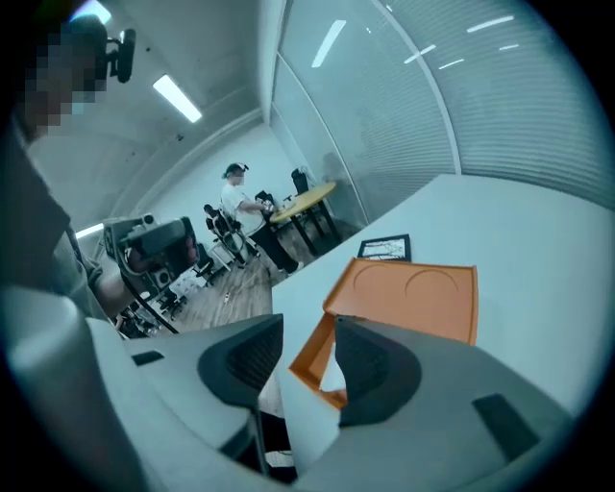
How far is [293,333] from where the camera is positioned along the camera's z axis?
1.096 feet

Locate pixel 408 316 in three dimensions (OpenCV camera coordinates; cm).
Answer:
(14.5, 10.3, 17.1)

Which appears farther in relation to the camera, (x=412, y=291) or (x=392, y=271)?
(x=392, y=271)

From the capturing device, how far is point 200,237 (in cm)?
336.9

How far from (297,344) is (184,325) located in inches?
151.60

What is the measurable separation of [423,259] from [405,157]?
2.633ft

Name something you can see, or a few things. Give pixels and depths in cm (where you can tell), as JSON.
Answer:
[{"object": "person", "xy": [236, 197]}, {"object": "round wooden table", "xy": [306, 200]}, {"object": "box", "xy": [412, 298], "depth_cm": 18.8}]

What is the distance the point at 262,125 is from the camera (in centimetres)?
281.7

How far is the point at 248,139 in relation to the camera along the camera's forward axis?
2.871 m

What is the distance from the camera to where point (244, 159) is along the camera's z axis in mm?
3018

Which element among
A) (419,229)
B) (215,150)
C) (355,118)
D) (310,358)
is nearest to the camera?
(310,358)

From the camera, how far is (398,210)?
521mm

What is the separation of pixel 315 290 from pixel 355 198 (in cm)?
151.1

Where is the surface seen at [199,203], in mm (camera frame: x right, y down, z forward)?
(-2731, -1053, 3076)

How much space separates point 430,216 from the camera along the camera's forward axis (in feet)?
1.273

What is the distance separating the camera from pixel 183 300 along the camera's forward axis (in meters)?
3.789

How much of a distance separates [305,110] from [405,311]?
1.947 m

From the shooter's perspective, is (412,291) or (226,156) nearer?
(412,291)
